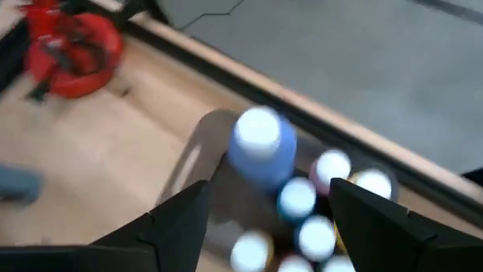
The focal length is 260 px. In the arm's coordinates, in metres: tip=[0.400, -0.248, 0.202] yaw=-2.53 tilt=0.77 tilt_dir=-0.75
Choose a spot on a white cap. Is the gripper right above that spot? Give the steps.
White cap: at (261, 147)
Where the gripper would land: (289, 216)
Gap right in the picture: about -0.011 m
Gap up in the picture: about 0.031 m
Picture right, in the arm's axes = (cos(yaw), sin(yaw)) = (cos(-2.53), sin(-2.53)) = (-0.819, -0.574)
Picture up, in the arm's axes = (-sin(yaw), cos(yaw)) = (0.574, -0.819)
Move = gap right * picture right + gap up * picture up = -0.011 * (-0.819, -0.574) + 0.031 * (0.574, -0.819) = (0.027, -0.019) m
New position = tip + move = (0.400, -0.248) + (0.027, -0.019) = (0.427, -0.267) m
Distance to move = sqrt(0.027^2 + (-0.019)^2) = 0.033 m
Lined up (within 0.02 m)? 0.033 >= 0.02, so no
